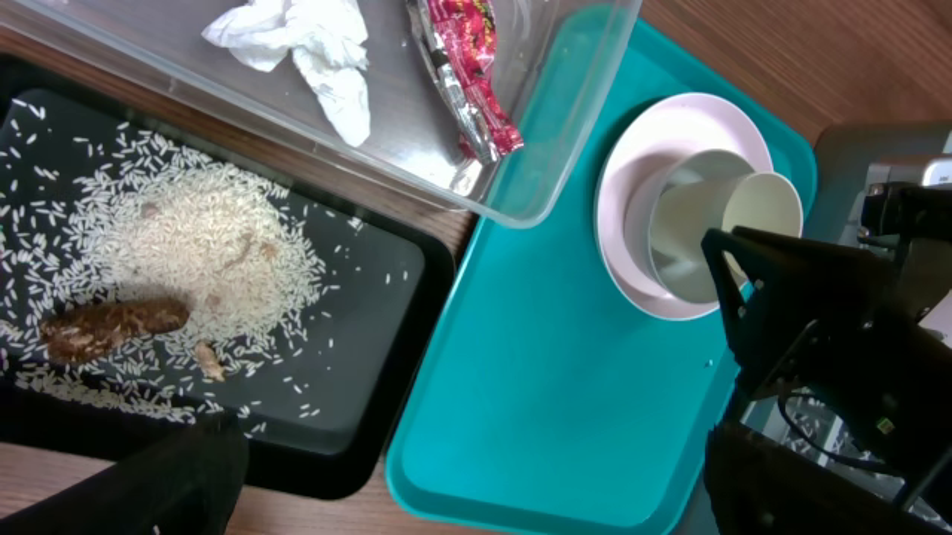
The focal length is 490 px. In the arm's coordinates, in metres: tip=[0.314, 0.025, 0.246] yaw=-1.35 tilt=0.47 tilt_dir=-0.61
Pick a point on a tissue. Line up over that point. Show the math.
Tissue: pixel (316, 28)
Going straight down, the gripper lands at: (346, 267)
Error right in the picture ≈ -0.018 m
Error up in the picture ≈ 0.136 m
Picture right, in the arm's axes = (cos(yaw), sin(yaw)) = (cos(-1.35), sin(-1.35)) = (0.219, -0.976)
Picture up, in the arm's axes = (-sin(yaw), cos(yaw)) = (0.976, 0.219)
Move = error right · picture right + error up · picture up = -0.018 · (0.219, -0.976) + 0.136 · (0.976, 0.219) = (0.129, 0.047) m
Goal = tip + move = (0.314, 0.025) + (0.129, 0.047) = (0.443, 0.072) m
Distance to move = √(0.129² + 0.047²) = 0.137 m
Lined up already (within 0.02 m)? 0.137 ≥ 0.02, so no
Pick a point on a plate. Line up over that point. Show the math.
Plate: pixel (692, 124)
Going straight down, the gripper lands at: (346, 267)
Error right in the picture ≈ 0.279 m
Error up in the picture ≈ 0.112 m
Picture right, in the arm's axes = (cos(yaw), sin(yaw)) = (cos(-1.35), sin(-1.35)) = (0.219, -0.976)
Picture up, in the arm's axes = (-sin(yaw), cos(yaw)) = (0.976, 0.219)
Move = error right · picture right + error up · picture up = 0.279 · (0.219, -0.976) + 0.112 · (0.976, 0.219) = (0.170, -0.248) m
Goal = tip + move = (0.314, 0.025) + (0.170, -0.248) = (0.484, -0.223) m
Distance to move = √(0.170² + (-0.248)²) = 0.301 m
Lined up already (within 0.02 m)? 0.301 ≥ 0.02, so no
